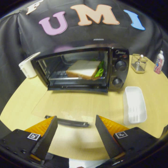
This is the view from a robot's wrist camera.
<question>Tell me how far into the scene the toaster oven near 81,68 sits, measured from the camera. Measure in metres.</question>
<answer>0.263 metres</answer>
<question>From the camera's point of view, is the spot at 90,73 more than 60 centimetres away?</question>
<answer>no</answer>
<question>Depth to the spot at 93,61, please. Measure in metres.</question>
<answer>0.286 metres</answer>
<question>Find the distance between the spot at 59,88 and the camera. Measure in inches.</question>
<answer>12.5 inches</answer>
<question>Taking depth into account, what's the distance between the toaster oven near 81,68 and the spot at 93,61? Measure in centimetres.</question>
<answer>6.7 centimetres</answer>
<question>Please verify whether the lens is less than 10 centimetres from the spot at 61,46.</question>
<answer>no</answer>
